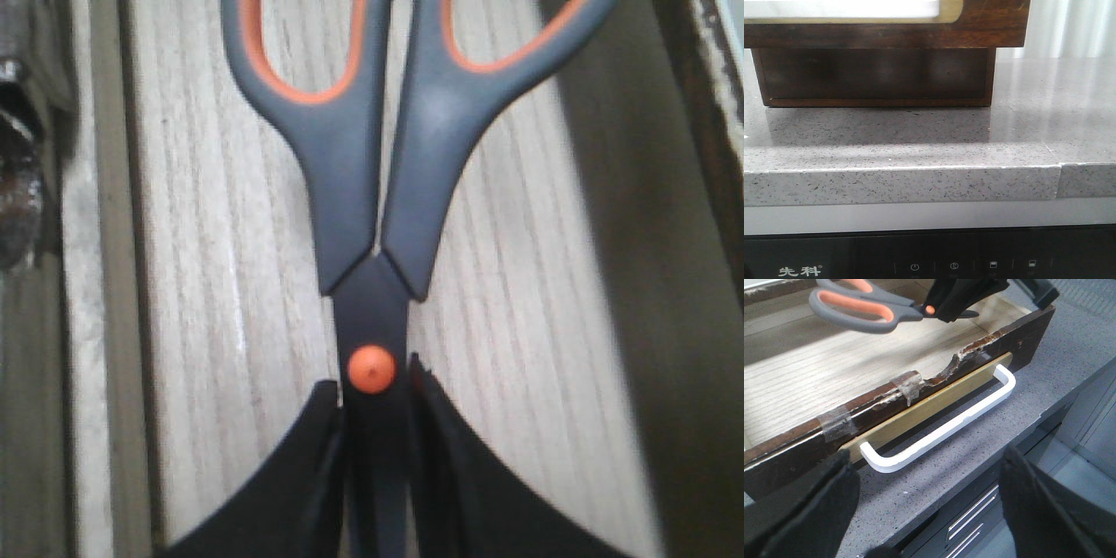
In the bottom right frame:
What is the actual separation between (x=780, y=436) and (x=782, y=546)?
0.127m

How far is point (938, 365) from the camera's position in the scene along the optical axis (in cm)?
33.2

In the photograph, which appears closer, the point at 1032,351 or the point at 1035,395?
the point at 1032,351

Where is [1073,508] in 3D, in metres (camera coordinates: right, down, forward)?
(0.037, 0.026, 0.074)

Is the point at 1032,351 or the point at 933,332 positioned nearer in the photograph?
the point at 1032,351

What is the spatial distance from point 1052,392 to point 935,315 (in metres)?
0.276

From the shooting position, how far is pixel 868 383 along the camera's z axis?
0.990 ft

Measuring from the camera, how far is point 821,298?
0.210 metres

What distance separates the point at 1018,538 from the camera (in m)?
0.099

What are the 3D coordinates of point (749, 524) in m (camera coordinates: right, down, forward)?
(-0.041, 0.027, 0.065)

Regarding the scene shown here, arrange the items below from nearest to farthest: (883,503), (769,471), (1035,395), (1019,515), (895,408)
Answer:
(1019,515)
(769,471)
(895,408)
(883,503)
(1035,395)

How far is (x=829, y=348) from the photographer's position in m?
0.339

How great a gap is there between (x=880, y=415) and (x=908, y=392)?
0.090 feet

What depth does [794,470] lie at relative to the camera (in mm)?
191

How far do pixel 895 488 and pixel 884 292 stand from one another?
9.03 inches

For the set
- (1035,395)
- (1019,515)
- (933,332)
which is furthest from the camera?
(1035,395)

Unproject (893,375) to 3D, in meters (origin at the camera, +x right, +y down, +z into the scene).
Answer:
(-0.040, -0.033, 0.312)

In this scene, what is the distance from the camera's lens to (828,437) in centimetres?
19.2

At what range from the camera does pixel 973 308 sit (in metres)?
0.383

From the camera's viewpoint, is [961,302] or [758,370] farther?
[758,370]

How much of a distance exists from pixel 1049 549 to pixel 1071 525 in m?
0.015

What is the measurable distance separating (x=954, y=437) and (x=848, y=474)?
31.7cm

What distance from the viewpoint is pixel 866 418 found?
0.206 meters
